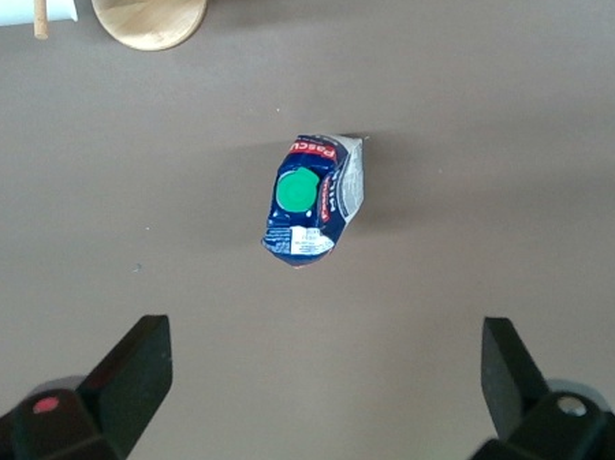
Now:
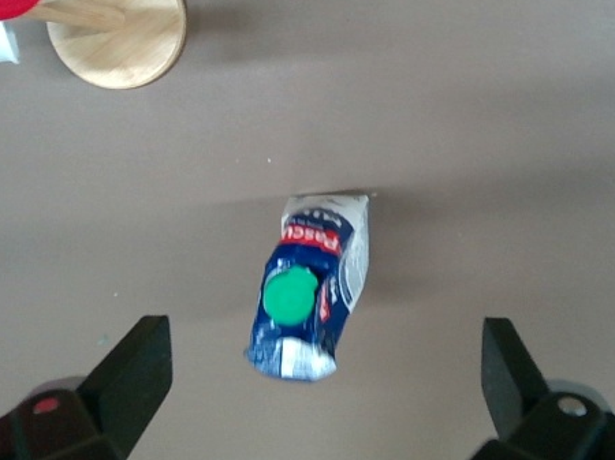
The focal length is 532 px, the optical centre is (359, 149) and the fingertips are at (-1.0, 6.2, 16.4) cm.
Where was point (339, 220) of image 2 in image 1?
[336, 142]
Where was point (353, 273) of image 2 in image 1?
[349, 195]
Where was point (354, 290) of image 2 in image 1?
[350, 209]
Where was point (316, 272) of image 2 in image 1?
[318, 172]
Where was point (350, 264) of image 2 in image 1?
[346, 186]
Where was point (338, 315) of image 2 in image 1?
[336, 222]
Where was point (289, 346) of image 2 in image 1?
[297, 232]
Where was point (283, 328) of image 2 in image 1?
[292, 216]
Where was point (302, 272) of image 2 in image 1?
[306, 172]
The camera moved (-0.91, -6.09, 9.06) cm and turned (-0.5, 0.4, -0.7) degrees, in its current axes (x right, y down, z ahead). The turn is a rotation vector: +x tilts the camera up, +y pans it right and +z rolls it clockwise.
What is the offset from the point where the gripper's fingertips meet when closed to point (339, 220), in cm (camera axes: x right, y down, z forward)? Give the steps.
Match in image 1: (336, 142)
Lens distortion: small
Without the rotation = (336, 142) rotated by (0.5, -0.4, 0.7) degrees = (332, 137)
Shift in y = 137 - 220 = -83 px
Pixels from centre = 137 - 149 = -12 px
Depth = (focal length * move down - pixels from centre * move ahead) / shift = (532 * (-6.09) - (-12) * 9.06) / (-83) = (-3239.88 - (-108.72)) / (-83) = -3131.16 / (-83) = 37.7 cm
Right of the camera = (x - centre x) * depth / focal length = (339 - 359) * 37.7 / 532 = -1.4 cm
Down from the camera = (y - centre y) * depth / focal length = (220 - 149) * 37.7 / 532 = 5.0 cm
Offset = (right, down, depth) - fingertips = (-1.4, 5.0, 37.7) - (-1.0, 6.2, 16.4) = (-0.4, -1.2, 21.3) cm
If I closed now, would that point be between the fingertips? no
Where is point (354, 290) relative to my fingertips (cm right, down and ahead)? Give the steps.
Match in image 1: (350, 209)
Lens distortion: small
Without the rotation = (350, 209) rotated by (0.5, -0.4, 0.7) degrees = (346, 204)
Shift in y = 204 - 290 = -86 px
Pixels from centre = 204 - 149 = 55 px
Depth = (focal length * move down - pixels from centre * move ahead) / shift = (532 * (-6.09) - 55 * 9.06) / (-86) = (-3239.88 - 498.3) / (-86) = -3738.18 / (-86) = 43.5 cm
Right of the camera = (x - centre x) * depth / focal length = (354 - 359) * 43.5 / 532 = -0.4 cm
Down from the camera = (y - centre y) * depth / focal length = (290 - 149) * 43.5 / 532 = 11.5 cm
Offset = (right, down, depth) - fingertips = (-0.4, 11.5, 43.5) - (-1.0, 6.2, 16.4) = (0.6, 5.3, 27.1) cm
If I closed now, would that point be between the fingertips? no
